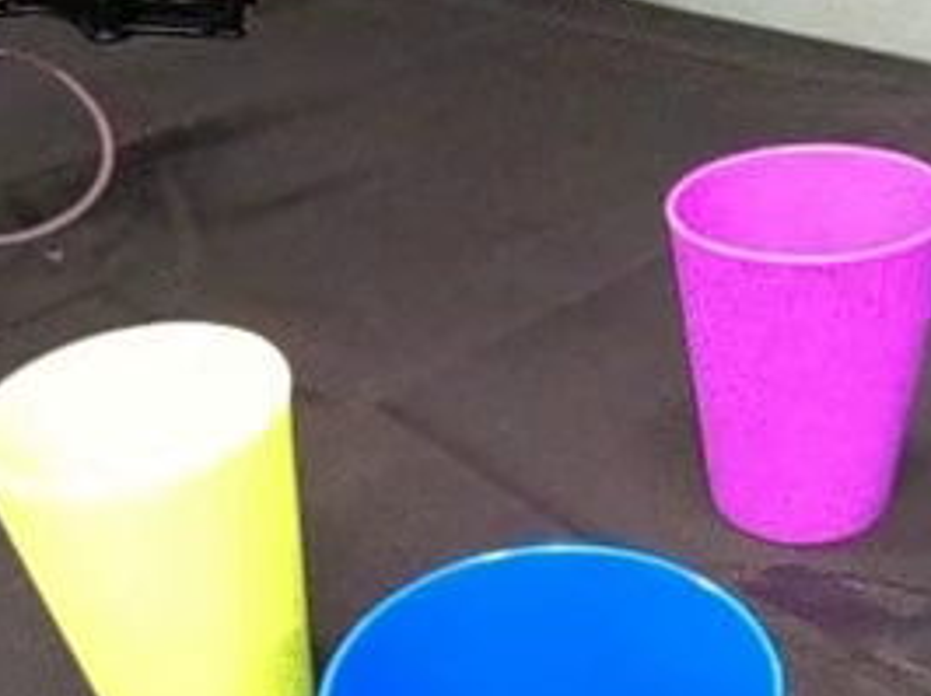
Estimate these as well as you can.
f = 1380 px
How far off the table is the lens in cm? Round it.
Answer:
21 cm
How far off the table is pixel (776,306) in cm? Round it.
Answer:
7 cm
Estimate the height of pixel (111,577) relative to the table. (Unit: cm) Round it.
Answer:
6 cm
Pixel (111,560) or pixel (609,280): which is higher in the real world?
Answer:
Pixel (111,560)
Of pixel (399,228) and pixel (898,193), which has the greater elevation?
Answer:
Pixel (898,193)
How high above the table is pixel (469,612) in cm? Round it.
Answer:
7 cm
